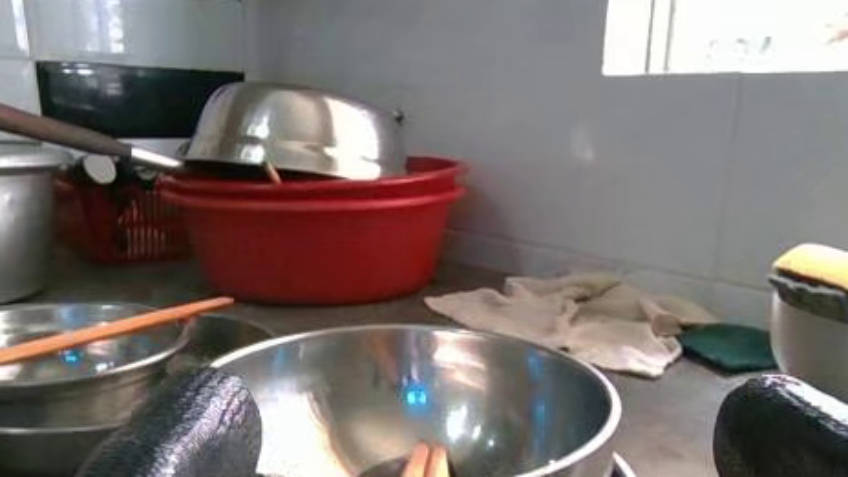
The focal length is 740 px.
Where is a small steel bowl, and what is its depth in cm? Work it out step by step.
Pixel: (254, 123)
Opposite edges: (198, 121), (401, 138)
Size in the image = √((401 - 198)² + (138 - 121)²) = 204 px
Real size ≈ 17.5 cm
Distance from the camera = focal length × real size / size in the image = 740 × 17.5 / 204 = 63.5 cm
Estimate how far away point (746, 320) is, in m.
0.56
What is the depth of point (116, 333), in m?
0.37
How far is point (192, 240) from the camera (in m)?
0.64
